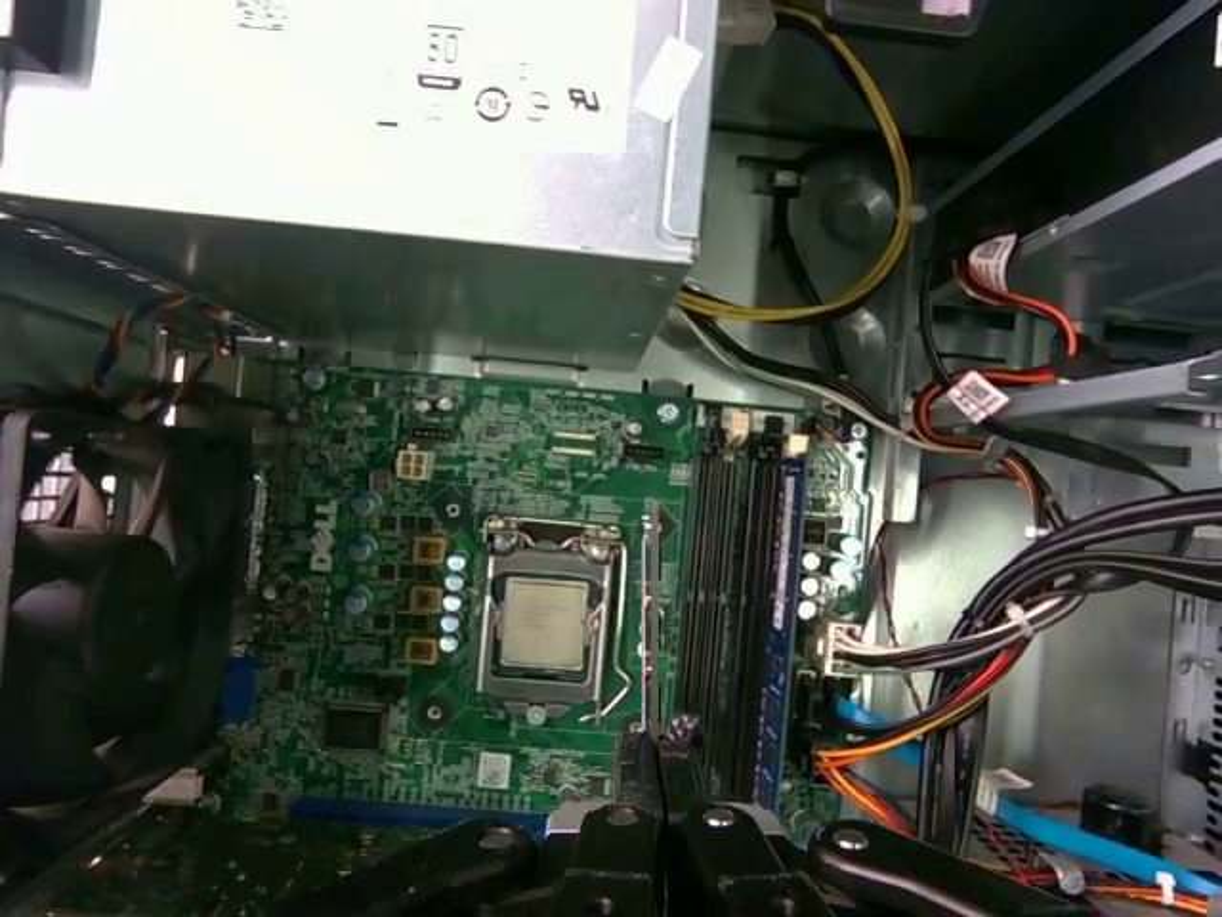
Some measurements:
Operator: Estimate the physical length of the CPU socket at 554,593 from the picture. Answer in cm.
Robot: Roughly 7.2 centimetres.
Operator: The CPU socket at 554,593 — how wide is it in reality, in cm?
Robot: Roughly 5.1 centimetres.
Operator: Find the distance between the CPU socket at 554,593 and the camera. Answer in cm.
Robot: Roughly 27.5 centimetres.
